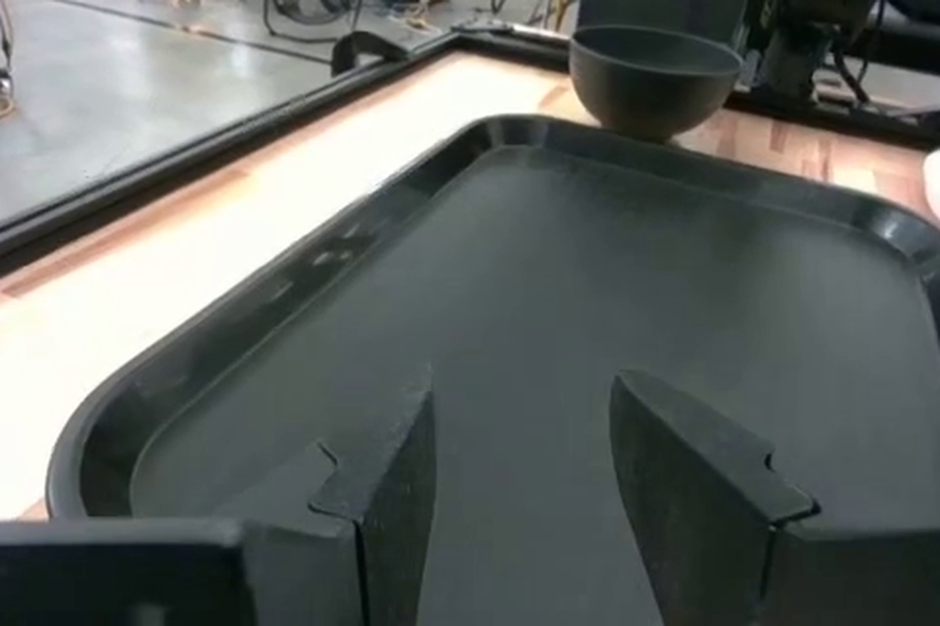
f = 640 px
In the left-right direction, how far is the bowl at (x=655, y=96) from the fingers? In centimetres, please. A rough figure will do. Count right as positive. 13
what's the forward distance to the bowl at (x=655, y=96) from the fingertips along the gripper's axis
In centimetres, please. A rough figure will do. 39
